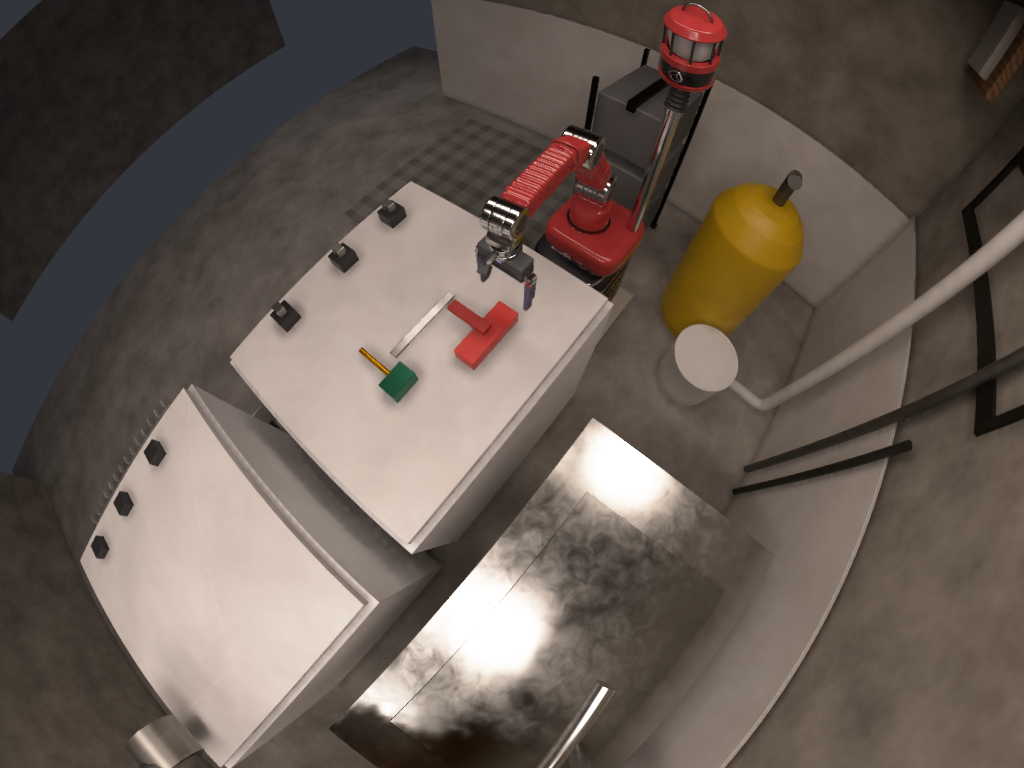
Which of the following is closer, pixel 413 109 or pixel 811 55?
pixel 811 55

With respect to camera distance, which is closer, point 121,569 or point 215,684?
point 215,684

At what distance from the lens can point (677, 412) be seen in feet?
6.936

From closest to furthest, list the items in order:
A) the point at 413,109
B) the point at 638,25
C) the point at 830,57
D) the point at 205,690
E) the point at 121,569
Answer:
the point at 205,690
the point at 121,569
the point at 830,57
the point at 638,25
the point at 413,109

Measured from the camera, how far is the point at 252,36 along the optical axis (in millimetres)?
3333

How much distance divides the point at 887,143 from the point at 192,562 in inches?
131.19

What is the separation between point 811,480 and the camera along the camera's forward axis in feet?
4.362

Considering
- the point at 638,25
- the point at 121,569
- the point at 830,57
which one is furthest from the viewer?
the point at 638,25

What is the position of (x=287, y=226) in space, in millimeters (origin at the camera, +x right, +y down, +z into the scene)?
(-1643, -1153, 2565)

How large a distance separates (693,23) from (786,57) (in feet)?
4.553

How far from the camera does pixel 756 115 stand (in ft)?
5.429

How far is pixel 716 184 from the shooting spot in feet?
7.327

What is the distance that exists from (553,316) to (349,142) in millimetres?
2890

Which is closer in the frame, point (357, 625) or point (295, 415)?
point (357, 625)

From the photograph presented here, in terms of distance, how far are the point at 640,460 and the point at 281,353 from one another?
1.170 m

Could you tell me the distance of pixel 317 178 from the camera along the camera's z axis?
8.953ft

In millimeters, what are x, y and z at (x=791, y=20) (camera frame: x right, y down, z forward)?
(1326, -1724, 1079)

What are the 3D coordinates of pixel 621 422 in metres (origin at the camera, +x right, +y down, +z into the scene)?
(0.571, 0.201, 2.097)

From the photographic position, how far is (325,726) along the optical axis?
4.978 feet

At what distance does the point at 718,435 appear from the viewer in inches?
81.48

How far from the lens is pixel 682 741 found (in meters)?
0.878

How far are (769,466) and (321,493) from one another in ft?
6.736

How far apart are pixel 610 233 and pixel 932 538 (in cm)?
147.5
